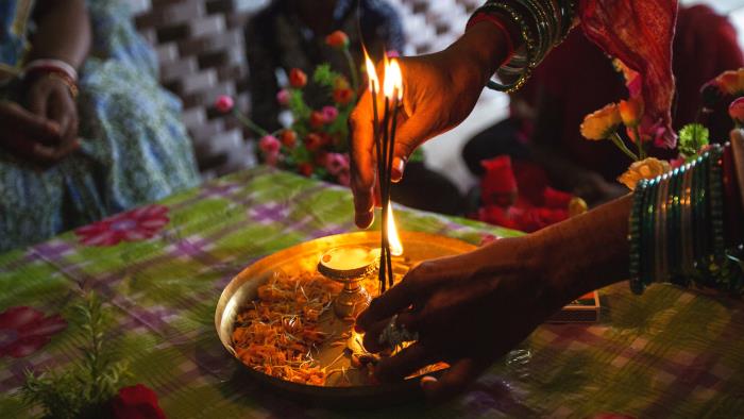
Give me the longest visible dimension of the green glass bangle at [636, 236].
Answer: Around 68 millimeters
